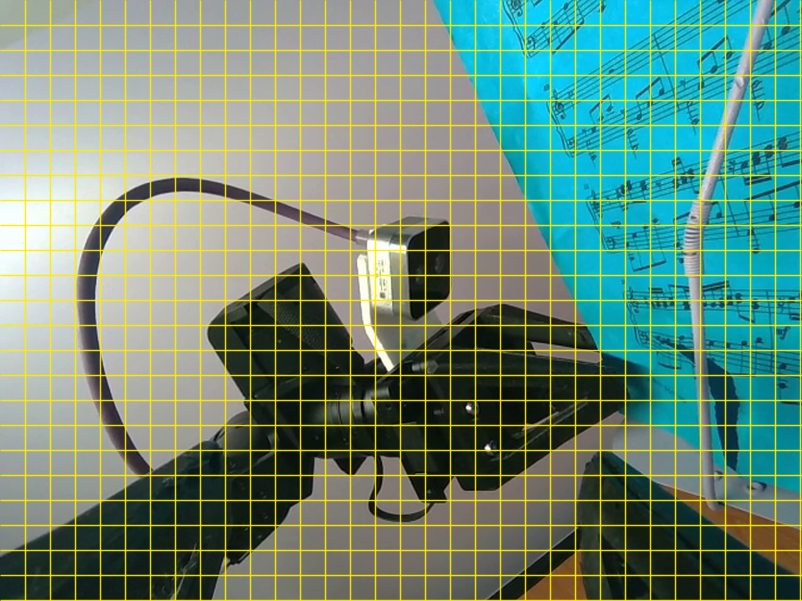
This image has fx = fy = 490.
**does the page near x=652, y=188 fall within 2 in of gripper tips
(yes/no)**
no

